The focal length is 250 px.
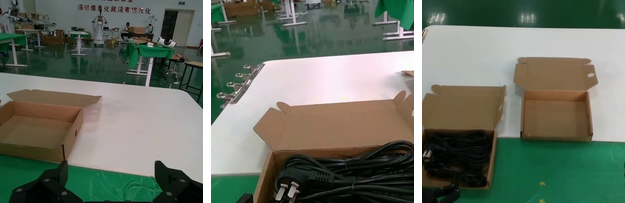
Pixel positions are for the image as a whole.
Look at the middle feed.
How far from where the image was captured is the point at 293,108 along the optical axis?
53.6 cm

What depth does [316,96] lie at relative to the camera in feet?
1.955

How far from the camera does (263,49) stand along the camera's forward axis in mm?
3594

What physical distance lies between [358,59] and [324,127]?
41.8cm

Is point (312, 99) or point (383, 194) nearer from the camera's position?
point (383, 194)

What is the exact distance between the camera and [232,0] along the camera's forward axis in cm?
551.5

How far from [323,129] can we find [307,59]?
17.84 inches

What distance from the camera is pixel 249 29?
4845 mm

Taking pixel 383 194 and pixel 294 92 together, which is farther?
pixel 294 92

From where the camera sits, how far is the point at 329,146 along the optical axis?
1.221 feet

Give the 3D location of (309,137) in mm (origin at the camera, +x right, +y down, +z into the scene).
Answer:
(-5, 60, 416)

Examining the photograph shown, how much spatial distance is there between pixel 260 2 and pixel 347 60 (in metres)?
5.728

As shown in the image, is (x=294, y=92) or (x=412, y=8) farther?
(x=412, y=8)

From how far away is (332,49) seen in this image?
127.28 inches

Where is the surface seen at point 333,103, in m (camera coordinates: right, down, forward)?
(0.046, 0.005, 0.535)

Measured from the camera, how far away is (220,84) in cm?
265.1

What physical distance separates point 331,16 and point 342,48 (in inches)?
82.72
